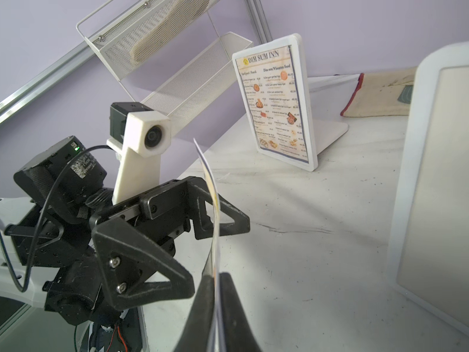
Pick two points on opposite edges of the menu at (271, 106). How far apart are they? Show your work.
Physical size ≈ 19.0 cm
Endpoints: (262, 51), (280, 154)
Size in pixels = √((280 - 262)² + (154 - 51)²) = 105 px
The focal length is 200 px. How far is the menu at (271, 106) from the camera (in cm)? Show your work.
Depth = focal length × physical size / size in pixels = 200 × 19.0 / 105 = 36.2 cm
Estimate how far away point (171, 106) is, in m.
0.592
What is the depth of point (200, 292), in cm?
8.0
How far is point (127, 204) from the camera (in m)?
0.185
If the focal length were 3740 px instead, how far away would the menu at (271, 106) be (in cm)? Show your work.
Depth = focal length × physical size / size in pixels = 3740 × 19.0 / 105 = 676.8 cm
